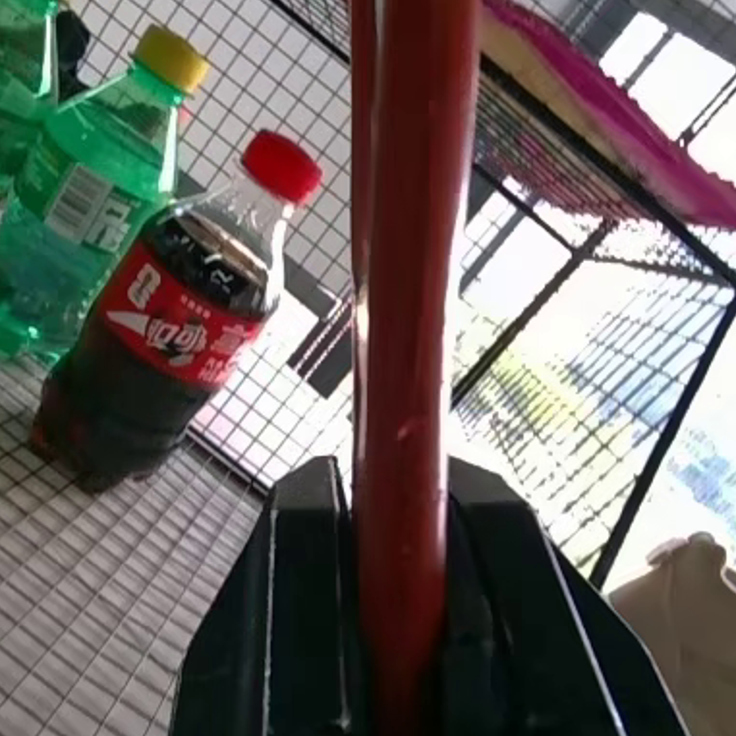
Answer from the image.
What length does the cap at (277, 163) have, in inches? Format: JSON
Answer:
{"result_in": 1.1}
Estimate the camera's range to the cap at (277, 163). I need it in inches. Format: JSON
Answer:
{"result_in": 10.5}
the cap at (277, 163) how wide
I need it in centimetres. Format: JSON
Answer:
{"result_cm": 1.9}
